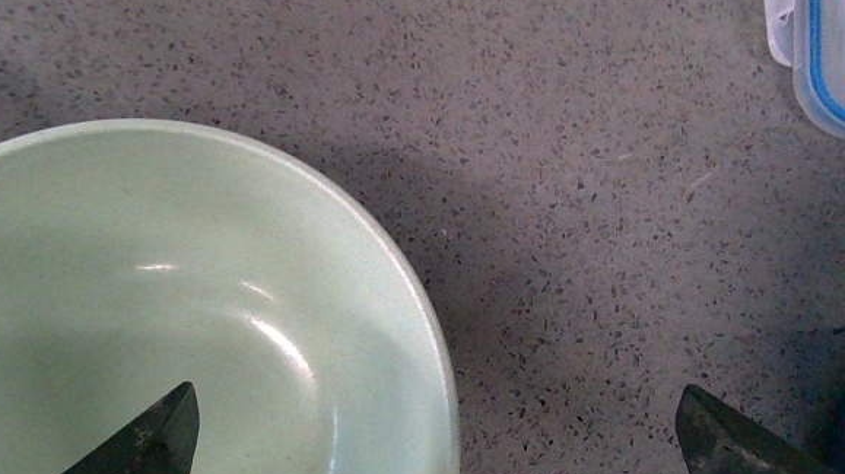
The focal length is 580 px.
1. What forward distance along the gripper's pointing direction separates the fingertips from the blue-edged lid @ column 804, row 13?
0.165 metres
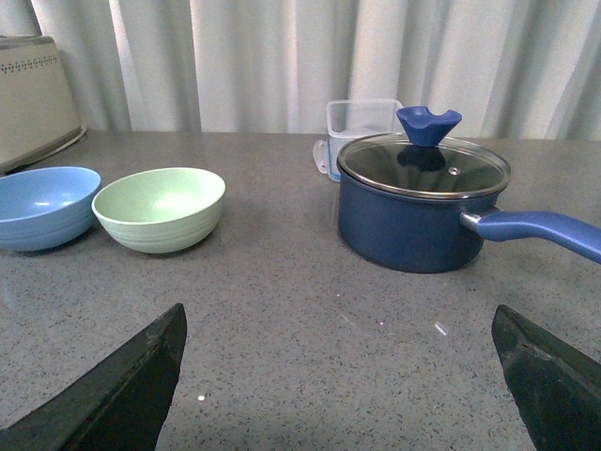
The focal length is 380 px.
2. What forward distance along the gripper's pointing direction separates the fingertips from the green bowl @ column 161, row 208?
0.332 metres
